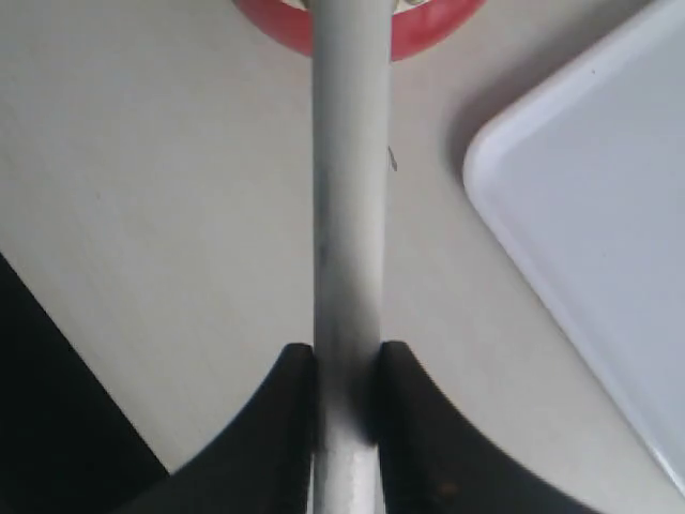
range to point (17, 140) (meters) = 0.298
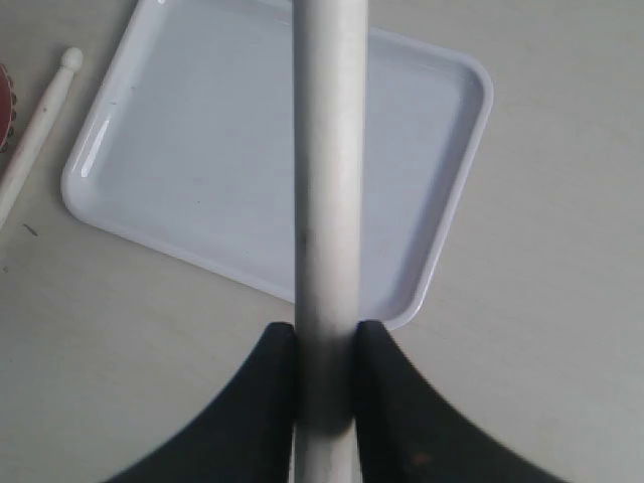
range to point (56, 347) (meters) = 0.341
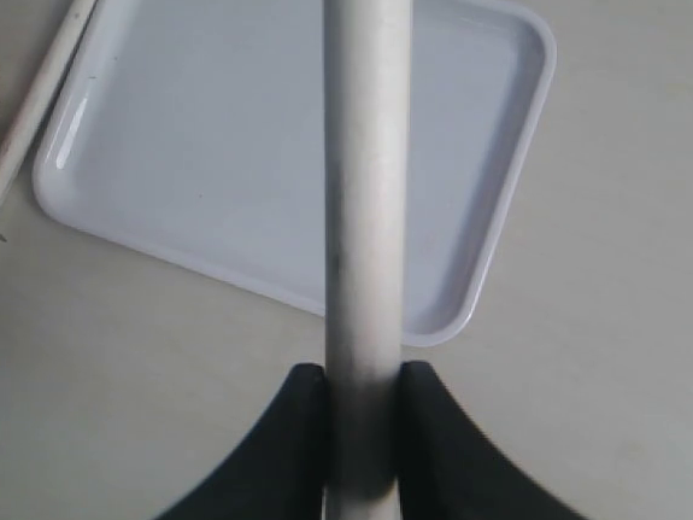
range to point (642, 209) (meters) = 0.311
